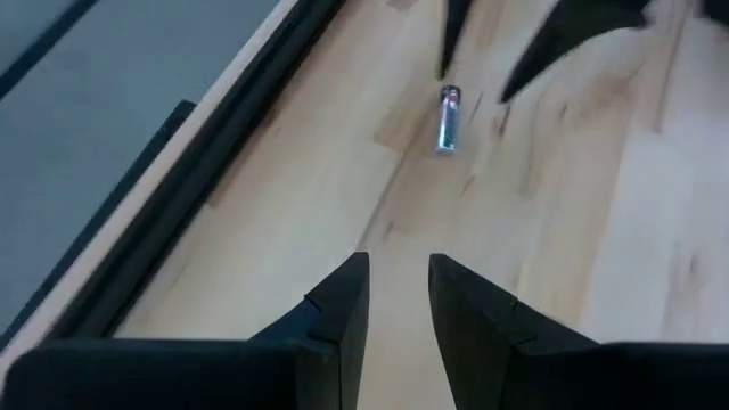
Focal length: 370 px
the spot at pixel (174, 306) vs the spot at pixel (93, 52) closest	The spot at pixel (174, 306).
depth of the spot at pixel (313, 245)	8 inches.
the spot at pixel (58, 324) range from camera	7 inches.
